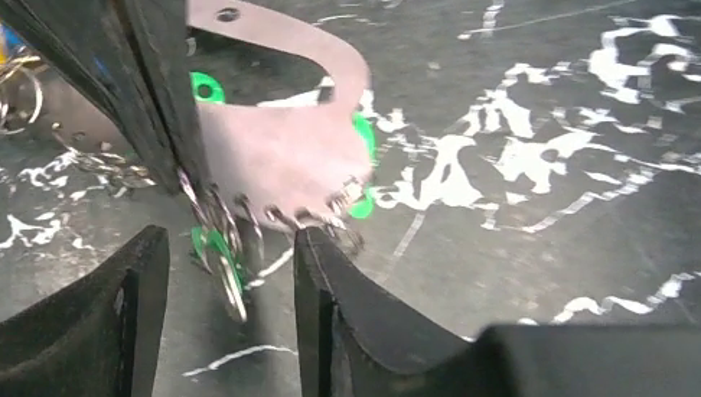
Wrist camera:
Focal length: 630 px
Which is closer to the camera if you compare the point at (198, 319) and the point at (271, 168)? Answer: The point at (271, 168)
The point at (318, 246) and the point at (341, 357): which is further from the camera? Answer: The point at (318, 246)
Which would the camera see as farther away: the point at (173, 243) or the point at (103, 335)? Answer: The point at (173, 243)
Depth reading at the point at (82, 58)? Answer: About 131mm
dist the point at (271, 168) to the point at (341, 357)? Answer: About 100mm
